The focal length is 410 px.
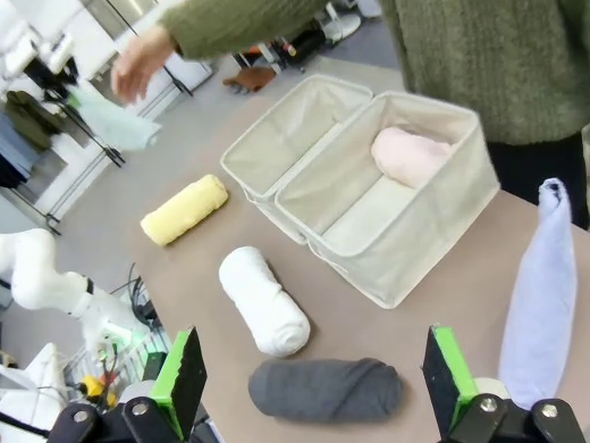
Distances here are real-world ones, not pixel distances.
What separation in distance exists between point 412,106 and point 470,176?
16.3 cm

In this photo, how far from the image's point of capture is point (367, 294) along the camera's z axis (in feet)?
2.013

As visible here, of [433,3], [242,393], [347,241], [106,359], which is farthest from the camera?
[106,359]

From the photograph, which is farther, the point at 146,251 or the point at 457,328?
the point at 146,251

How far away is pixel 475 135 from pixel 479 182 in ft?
0.254

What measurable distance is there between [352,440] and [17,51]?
897mm

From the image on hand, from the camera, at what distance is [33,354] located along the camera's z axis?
285.6 centimetres

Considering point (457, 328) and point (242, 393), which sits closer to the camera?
point (457, 328)

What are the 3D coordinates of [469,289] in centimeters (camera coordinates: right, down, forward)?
(24.5, 9.5, 54.2)

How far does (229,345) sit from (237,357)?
33 mm

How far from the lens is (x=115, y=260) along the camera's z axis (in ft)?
9.625

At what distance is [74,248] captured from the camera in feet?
11.524

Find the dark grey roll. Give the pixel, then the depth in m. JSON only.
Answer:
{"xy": [326, 389], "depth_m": 0.488}

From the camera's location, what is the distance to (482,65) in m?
0.514

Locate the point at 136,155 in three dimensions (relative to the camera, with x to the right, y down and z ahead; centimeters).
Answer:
(-160.9, -67.5, 395.7)

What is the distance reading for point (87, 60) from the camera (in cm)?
365.3

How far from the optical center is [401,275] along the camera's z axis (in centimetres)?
55.6

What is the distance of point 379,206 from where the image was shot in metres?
0.714
